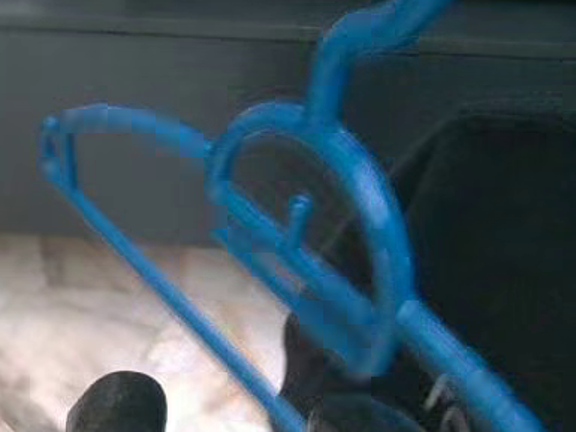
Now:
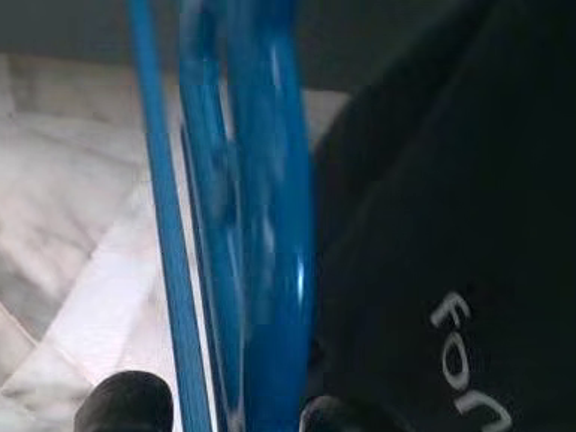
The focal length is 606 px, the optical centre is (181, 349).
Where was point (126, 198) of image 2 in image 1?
[146, 355]
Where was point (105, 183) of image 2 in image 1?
[127, 342]
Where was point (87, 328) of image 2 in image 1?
out of view
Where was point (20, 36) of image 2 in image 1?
[58, 223]
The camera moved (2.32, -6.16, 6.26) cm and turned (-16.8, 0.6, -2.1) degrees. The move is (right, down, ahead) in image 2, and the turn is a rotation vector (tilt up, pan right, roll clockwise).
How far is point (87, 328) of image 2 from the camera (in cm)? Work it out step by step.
In image 1: out of view, so can't triangulate
Estimated depth ≈ 90.5 cm
